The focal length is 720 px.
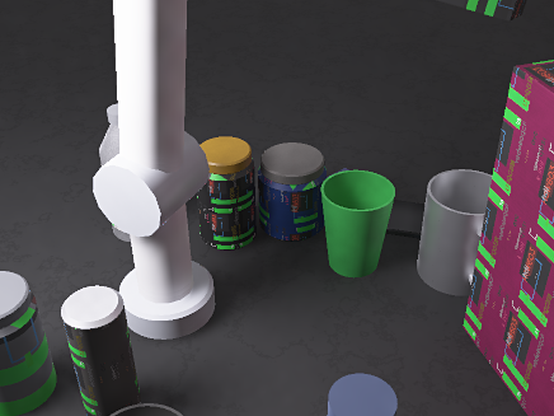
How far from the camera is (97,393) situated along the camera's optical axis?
64.1 cm

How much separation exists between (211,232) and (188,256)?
120mm

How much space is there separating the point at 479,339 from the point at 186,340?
30.3 centimetres

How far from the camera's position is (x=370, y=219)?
78.3cm

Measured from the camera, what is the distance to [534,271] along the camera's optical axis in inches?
24.72

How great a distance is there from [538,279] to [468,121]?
22.07 inches

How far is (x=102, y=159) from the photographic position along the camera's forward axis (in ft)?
2.776

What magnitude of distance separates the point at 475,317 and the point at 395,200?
0.249m

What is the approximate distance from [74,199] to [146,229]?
0.338m

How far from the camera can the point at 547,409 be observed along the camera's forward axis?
25.49 inches

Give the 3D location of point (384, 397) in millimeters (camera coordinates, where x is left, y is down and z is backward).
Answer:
(-47, 83, -319)

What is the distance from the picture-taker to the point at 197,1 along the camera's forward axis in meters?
1.606

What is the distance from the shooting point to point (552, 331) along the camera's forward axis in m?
0.619

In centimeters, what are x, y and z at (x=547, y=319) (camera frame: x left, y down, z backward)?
(-22.9, 9.5, -62.3)

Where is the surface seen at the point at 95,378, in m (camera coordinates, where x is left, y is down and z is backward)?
(0.159, 0.149, -0.629)

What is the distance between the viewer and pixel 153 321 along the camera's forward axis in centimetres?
74.3

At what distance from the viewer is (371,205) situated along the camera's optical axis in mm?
850
